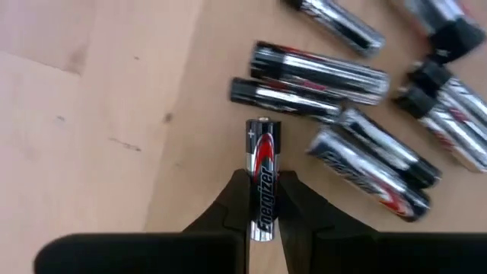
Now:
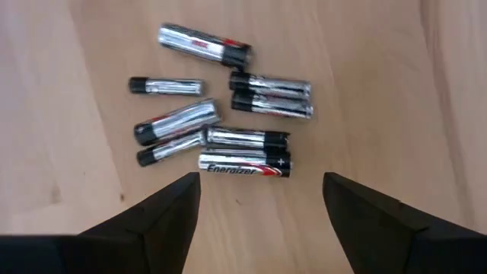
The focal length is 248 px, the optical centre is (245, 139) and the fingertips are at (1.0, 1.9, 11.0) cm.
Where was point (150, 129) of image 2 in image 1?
[279, 61]
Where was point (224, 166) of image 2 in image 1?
[346, 166]
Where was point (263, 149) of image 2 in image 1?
[400, 173]
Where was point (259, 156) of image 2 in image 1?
[395, 180]
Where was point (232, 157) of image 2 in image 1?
[363, 160]
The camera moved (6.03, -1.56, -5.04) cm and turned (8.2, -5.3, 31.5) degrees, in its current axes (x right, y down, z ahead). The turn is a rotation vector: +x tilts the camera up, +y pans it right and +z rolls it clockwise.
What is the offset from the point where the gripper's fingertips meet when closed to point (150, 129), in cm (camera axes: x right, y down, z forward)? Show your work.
Match in image 1: (279, 61)
Lens distortion: small
Without the rotation = (279, 61) rotated by (-8.2, 5.3, -31.5) degrees = (264, 84)
Shift in x = 264 - 150 = 114 px
Pixels from centre = 264 - 245 = 19 px
Depth = (focal length * move right - pixels from centre * move ahead) / shift = (248 * 6.03 - 19 * (-5.04)) / 114 = (1495.44 - (-95.76)) / 114 = 1591.2 / 114 = 14.0 cm
Right of the camera = (x - centre x) * depth / focal length = (150 - 245) * 14.0 / 248 = -5.4 cm
Down from the camera = (y - centre y) * depth / focal length = (129 - 139) * 14.0 / 248 = -0.6 cm
From the fingertips = (right, down, depth) - fingertips = (-5.4, -0.6, 14.0) - (1.0, 1.9, 11.0) = (-6.4, -2.5, 3.0) cm
Would closing now pinch that exact spot? no
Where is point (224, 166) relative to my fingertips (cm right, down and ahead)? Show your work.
Match in image 1: (346, 166)
Lens distortion: small
Without the rotation = (346, 166) rotated by (-8.2, 5.3, -31.5) degrees = (383, 136)
Shift in x = 383 - 224 = 159 px
Pixels from centre = 383 - 245 = 138 px
Depth = (focal length * move right - pixels from centre * move ahead) / shift = (248 * 6.03 - 138 * (-5.04)) / 159 = (1495.44 - (-695.52)) / 159 = 2190.96 / 159 = 13.8 cm
Right of the camera = (x - centre x) * depth / focal length = (224 - 245) * 13.8 / 248 = -1.2 cm
Down from the camera = (y - centre y) * depth / focal length = (166 - 139) * 13.8 / 248 = 1.5 cm
From the fingertips = (right, down, depth) - fingertips = (-1.2, 1.5, 13.8) - (1.0, 1.9, 11.0) = (-2.2, -0.4, 2.8) cm
Would closing now pinch that exact spot? no
